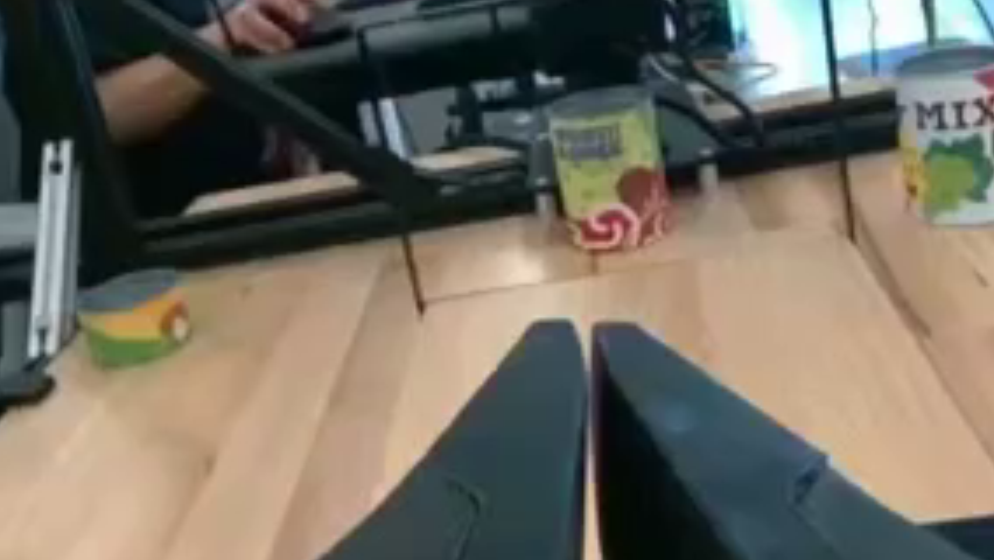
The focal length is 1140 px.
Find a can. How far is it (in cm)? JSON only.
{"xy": [953, 78], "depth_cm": 58.9}
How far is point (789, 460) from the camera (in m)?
0.075
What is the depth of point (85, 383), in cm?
64.5
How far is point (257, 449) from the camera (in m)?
0.533
